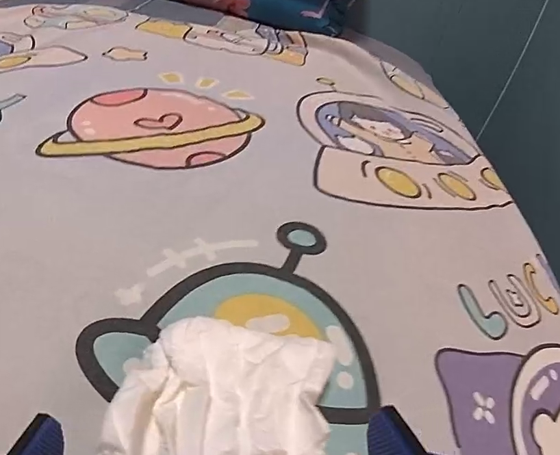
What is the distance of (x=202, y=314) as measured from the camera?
0.205 meters

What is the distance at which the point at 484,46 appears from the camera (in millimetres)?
1302

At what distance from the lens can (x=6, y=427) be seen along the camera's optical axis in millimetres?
127

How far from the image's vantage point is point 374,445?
106 mm

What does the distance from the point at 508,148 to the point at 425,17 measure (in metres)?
0.522

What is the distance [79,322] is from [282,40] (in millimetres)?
637

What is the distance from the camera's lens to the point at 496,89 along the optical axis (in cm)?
138.7

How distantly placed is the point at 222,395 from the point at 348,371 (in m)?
0.086

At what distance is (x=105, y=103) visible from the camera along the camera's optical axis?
343 mm

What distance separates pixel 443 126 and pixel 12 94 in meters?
0.521

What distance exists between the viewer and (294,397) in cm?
14.8

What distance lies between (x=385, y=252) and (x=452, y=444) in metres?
0.138

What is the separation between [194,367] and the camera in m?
0.151

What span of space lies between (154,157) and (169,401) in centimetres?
20.6

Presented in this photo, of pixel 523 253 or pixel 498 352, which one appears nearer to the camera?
pixel 498 352

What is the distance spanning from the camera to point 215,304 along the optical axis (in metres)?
0.212

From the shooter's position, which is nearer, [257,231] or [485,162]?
[257,231]

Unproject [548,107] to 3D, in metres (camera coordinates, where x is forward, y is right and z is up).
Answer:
(1.083, 0.840, 0.406)

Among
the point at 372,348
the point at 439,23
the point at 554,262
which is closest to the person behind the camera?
the point at 372,348

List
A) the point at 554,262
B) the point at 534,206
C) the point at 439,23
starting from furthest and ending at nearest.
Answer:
1. the point at 439,23
2. the point at 534,206
3. the point at 554,262

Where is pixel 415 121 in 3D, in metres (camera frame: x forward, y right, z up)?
(0.538, 0.184, 0.147)

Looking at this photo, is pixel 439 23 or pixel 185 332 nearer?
pixel 185 332

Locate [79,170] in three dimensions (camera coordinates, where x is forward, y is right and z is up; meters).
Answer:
(0.261, -0.133, 0.043)
